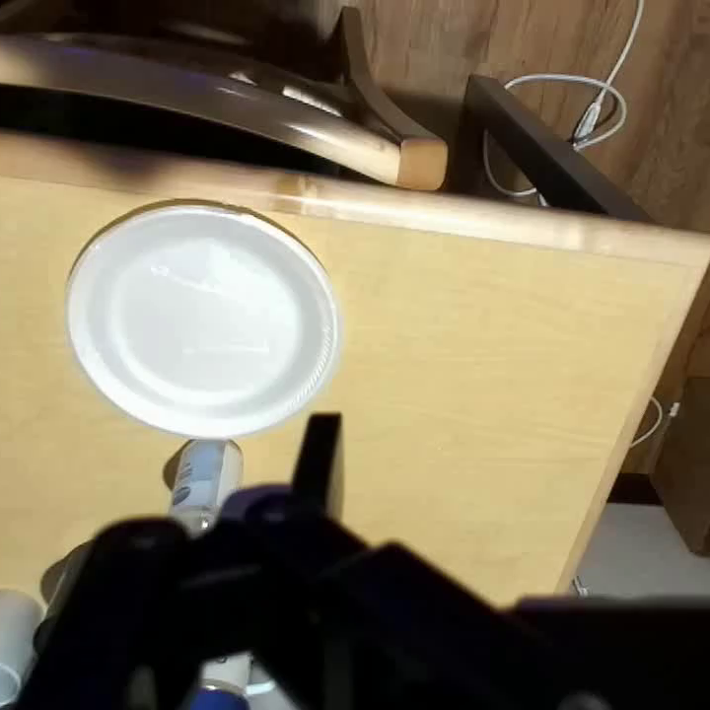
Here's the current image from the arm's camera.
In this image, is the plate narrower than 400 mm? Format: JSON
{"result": true}
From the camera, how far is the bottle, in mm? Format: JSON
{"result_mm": 626}
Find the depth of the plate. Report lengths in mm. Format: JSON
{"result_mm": 607}
